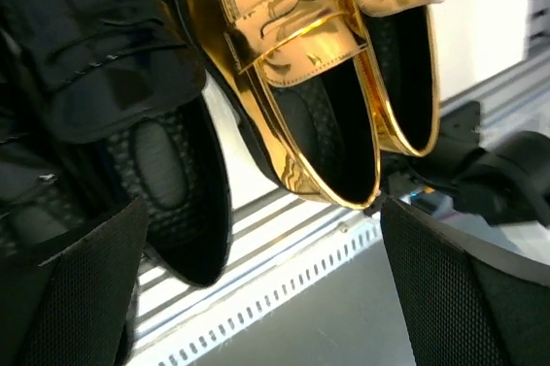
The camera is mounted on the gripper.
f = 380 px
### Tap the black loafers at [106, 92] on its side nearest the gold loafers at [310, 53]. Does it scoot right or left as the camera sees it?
Left

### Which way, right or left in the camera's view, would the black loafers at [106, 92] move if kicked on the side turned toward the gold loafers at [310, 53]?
Left

